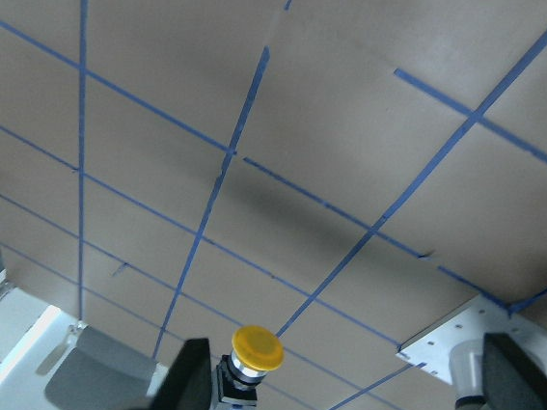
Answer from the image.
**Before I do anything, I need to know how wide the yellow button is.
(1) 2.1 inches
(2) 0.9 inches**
1

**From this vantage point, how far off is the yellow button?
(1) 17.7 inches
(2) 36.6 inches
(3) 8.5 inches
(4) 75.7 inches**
1

